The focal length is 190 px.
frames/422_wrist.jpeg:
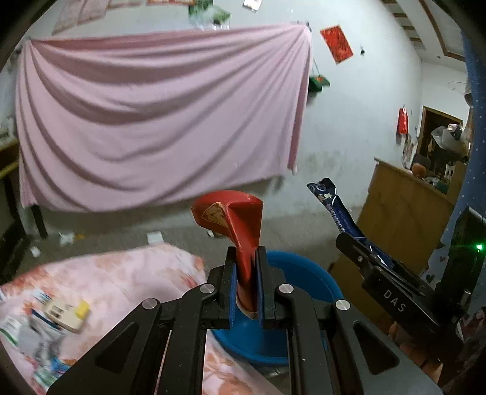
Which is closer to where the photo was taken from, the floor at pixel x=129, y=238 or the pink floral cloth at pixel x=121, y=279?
the pink floral cloth
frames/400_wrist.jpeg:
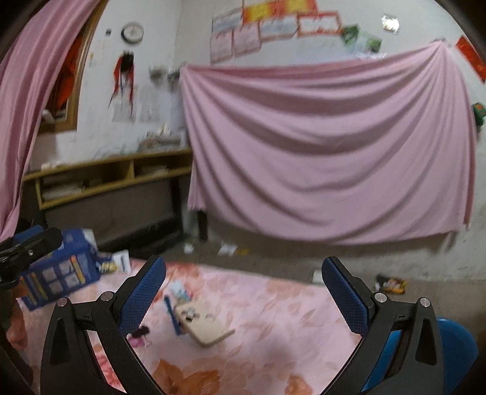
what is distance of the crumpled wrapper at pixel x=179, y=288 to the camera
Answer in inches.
approximately 11 in
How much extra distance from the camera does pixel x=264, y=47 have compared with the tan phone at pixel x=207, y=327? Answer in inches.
approximately 25 in
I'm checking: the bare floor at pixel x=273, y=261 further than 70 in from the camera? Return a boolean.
false
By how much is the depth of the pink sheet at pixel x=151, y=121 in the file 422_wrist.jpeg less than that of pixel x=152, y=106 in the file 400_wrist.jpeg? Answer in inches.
15 in
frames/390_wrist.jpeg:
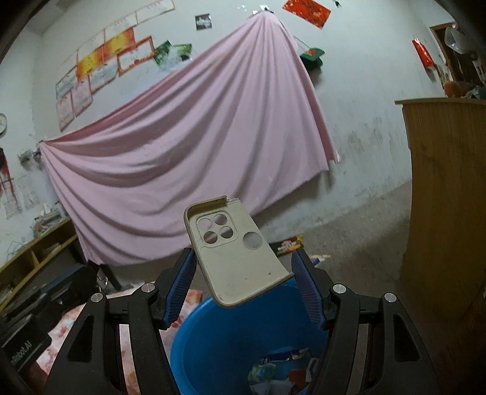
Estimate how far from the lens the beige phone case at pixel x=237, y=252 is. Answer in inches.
approximately 5 in
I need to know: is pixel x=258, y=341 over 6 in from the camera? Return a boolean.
true
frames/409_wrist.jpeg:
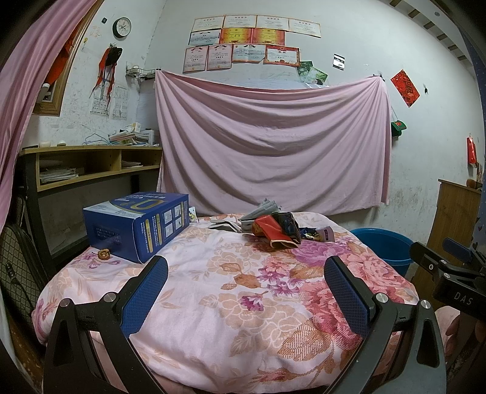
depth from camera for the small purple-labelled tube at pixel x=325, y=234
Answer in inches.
approximately 14 in
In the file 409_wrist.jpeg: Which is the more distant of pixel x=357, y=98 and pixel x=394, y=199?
pixel x=394, y=199
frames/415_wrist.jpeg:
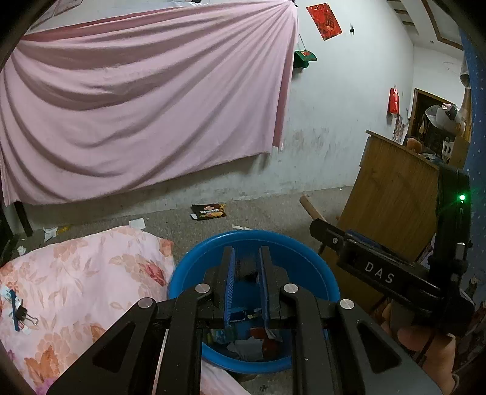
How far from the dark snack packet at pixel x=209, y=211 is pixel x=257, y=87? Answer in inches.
approximately 31 in
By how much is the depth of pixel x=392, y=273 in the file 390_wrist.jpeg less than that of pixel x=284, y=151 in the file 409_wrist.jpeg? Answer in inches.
24 in
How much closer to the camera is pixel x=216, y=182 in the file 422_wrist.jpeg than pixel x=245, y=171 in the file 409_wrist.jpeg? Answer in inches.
8 in
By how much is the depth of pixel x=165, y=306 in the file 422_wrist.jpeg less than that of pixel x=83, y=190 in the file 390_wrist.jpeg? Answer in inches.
32 in
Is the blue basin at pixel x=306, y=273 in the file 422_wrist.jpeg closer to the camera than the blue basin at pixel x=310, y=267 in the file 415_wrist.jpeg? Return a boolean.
false
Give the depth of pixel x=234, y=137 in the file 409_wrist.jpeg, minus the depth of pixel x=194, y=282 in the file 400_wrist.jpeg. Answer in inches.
36 in
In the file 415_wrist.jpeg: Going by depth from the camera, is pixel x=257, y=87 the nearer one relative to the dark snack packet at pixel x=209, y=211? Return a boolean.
true
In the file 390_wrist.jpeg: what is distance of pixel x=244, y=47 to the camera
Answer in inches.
approximately 31 in
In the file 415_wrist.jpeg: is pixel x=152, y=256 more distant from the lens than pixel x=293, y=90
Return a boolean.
false
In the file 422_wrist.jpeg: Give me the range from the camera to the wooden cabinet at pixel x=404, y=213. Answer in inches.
approximately 19 in
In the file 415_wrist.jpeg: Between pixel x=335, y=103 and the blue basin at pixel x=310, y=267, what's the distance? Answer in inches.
approximately 58 in
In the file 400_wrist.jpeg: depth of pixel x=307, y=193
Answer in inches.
approximately 35 in
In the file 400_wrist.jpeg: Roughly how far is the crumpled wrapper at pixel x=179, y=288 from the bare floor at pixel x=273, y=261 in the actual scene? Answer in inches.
approximately 37 in
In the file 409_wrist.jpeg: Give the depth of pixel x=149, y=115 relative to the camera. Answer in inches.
approximately 49 in
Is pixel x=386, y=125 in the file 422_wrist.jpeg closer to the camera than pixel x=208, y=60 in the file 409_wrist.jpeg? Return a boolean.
false
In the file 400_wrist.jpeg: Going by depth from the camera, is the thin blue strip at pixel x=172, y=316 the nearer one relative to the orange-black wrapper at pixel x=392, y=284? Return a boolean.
true
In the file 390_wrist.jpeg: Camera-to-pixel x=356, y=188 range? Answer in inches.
approximately 44 in
